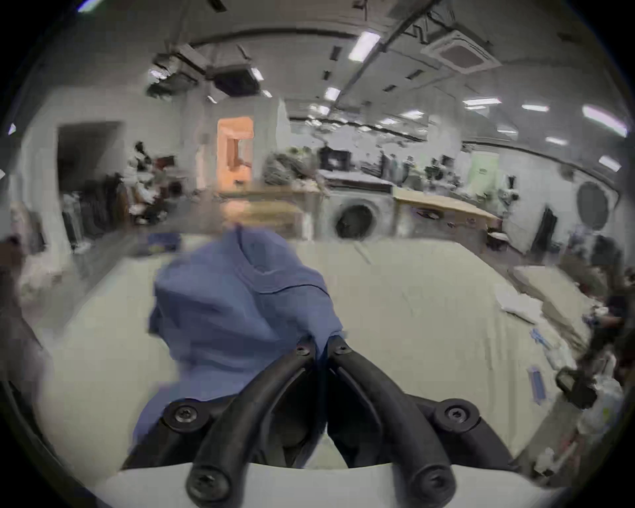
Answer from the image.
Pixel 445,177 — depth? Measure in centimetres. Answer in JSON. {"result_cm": 346.0}
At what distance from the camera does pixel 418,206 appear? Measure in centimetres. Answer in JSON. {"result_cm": 150.9}
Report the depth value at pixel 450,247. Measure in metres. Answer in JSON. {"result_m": 1.056}
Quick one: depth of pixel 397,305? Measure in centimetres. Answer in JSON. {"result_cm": 57.8}
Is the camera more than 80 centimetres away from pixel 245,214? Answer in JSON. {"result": true}
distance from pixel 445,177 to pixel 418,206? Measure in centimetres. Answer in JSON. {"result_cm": 312.6}
